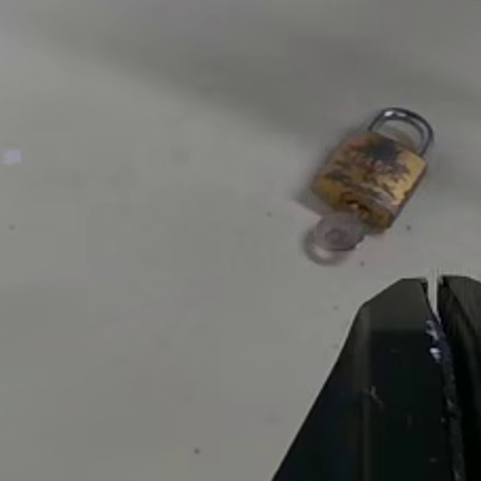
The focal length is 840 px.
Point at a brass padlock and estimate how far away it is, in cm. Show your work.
Location: (368, 180)
Opposite edges: (331, 152), (405, 201)
Apparent size = √((405 - 331)² + (201 - 152)²) = 89 px
Real size ≈ 2.4 cm
Distance = focal length · real size / apparent size = 840 · 2.4 / 89 = 22.7 cm
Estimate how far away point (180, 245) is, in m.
0.196
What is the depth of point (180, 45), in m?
0.240
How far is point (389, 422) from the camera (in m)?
0.068
